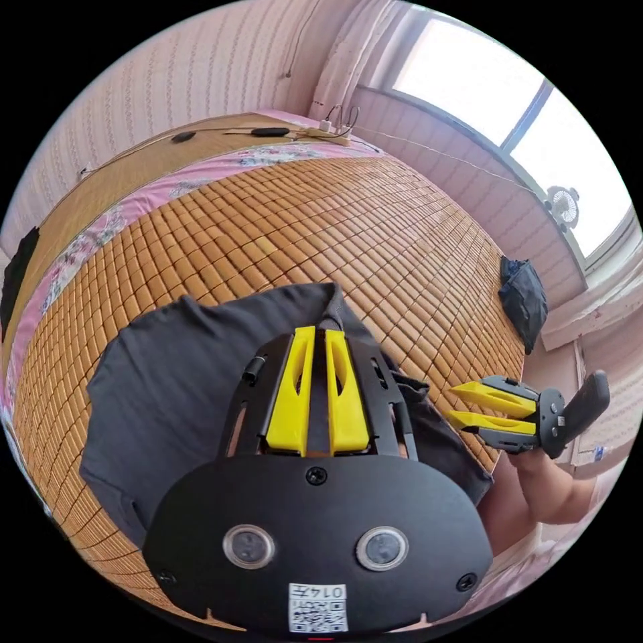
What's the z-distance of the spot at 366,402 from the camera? 74 mm
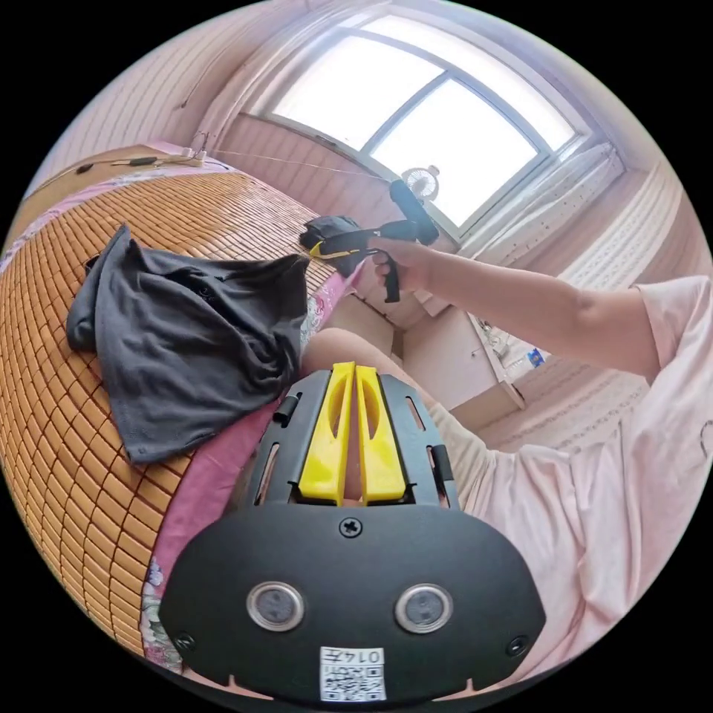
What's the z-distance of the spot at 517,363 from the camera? 808 mm
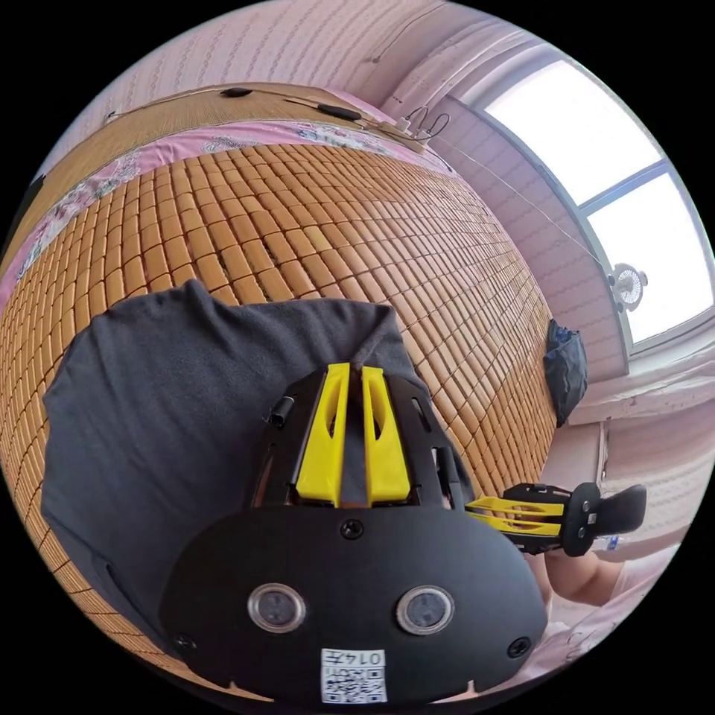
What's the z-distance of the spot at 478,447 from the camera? 254 mm
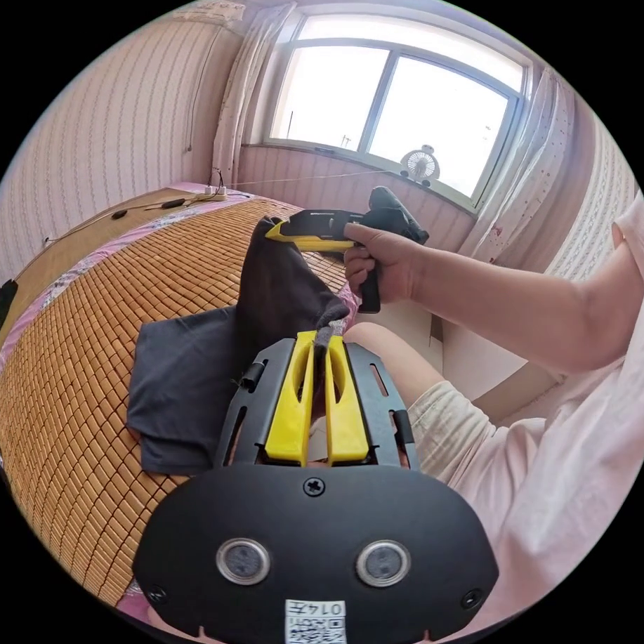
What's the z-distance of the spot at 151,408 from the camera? 247 mm
